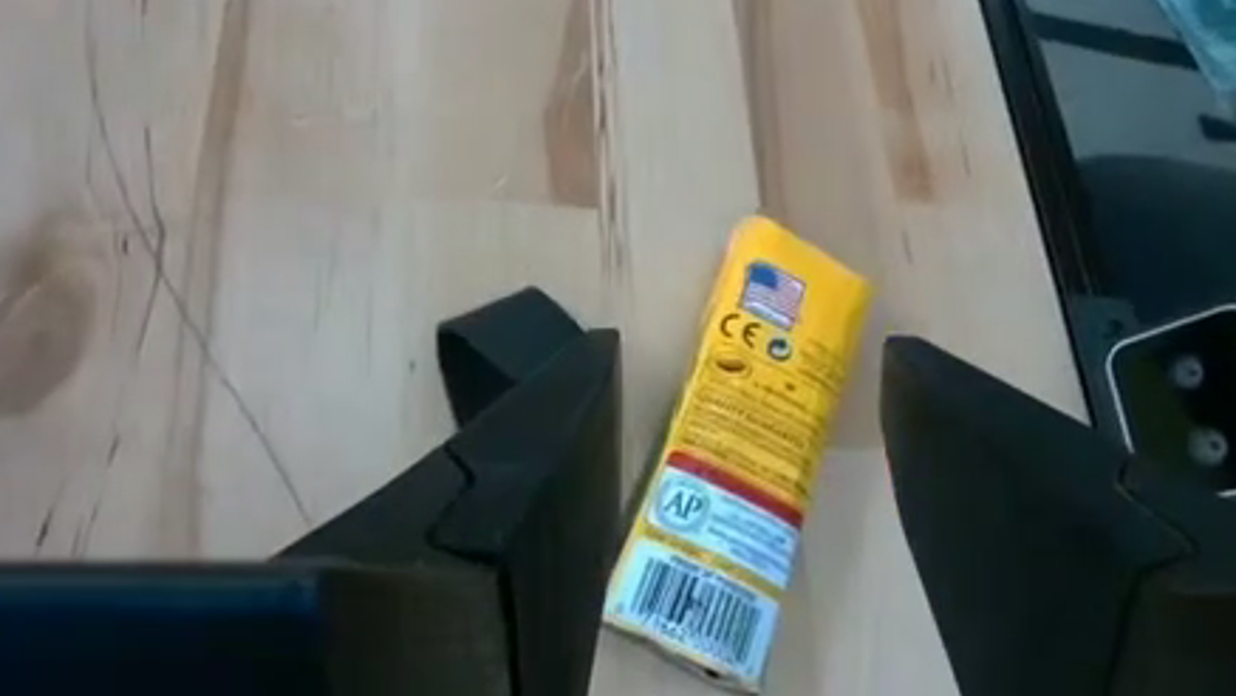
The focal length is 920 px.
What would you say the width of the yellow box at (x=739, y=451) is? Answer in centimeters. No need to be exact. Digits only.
3
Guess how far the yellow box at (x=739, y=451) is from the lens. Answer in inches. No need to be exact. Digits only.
7
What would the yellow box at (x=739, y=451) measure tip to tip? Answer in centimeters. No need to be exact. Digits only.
10
